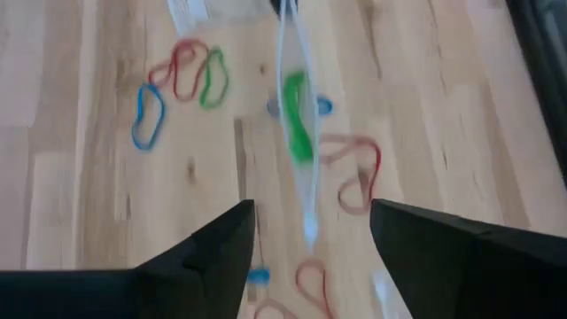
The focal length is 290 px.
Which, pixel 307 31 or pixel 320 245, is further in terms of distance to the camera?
pixel 307 31

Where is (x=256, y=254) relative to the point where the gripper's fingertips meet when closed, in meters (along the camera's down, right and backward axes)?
(0.077, -0.039, -0.186)

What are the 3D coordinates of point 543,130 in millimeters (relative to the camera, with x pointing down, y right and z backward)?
(-36, 301, -329)

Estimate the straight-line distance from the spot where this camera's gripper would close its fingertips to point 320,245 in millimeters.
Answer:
203

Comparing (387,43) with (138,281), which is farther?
(387,43)

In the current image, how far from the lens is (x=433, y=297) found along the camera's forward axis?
70 millimetres

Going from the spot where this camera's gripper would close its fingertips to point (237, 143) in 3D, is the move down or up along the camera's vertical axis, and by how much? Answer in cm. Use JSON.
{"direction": "up", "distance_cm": 3.9}

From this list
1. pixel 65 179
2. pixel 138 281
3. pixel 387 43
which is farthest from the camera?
pixel 387 43

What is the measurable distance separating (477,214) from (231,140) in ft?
0.917

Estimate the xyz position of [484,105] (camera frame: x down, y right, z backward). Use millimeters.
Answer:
(-66, 236, -335)

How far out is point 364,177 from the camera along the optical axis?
31.4 centimetres

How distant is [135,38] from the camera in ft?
1.140

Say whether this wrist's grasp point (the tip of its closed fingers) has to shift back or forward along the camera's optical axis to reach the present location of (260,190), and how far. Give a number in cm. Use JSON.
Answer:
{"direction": "forward", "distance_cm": 20.1}

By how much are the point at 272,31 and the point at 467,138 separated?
263 mm

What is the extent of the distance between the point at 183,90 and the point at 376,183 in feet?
0.800

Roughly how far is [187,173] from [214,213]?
5.4cm

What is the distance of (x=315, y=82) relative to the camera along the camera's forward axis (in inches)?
13.30

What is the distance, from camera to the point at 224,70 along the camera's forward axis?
0.340m

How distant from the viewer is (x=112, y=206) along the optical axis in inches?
11.95

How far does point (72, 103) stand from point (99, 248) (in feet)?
0.558

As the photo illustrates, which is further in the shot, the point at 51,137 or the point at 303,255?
the point at 51,137

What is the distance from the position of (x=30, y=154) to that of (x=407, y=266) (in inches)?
15.57

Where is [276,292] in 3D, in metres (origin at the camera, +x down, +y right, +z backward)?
(0.132, -0.007, -0.287)

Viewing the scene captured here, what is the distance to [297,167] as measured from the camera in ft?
1.035

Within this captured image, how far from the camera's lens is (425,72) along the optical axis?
13.49 inches

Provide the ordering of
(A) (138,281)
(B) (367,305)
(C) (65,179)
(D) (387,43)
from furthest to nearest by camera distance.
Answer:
(D) (387,43), (C) (65,179), (B) (367,305), (A) (138,281)

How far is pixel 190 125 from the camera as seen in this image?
12.77 inches
